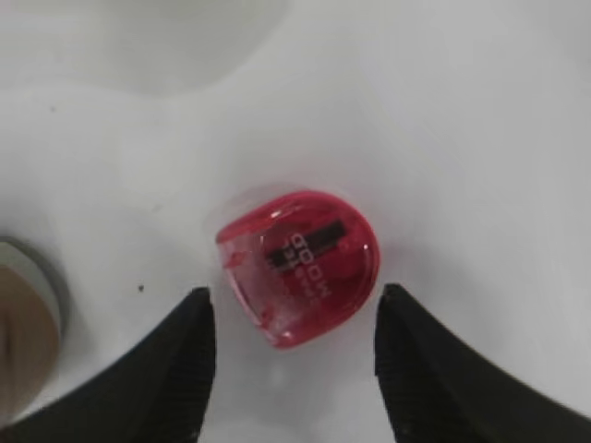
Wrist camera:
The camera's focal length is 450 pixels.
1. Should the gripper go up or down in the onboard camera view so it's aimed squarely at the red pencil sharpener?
up
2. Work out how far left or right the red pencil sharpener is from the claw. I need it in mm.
right: 2 millimeters
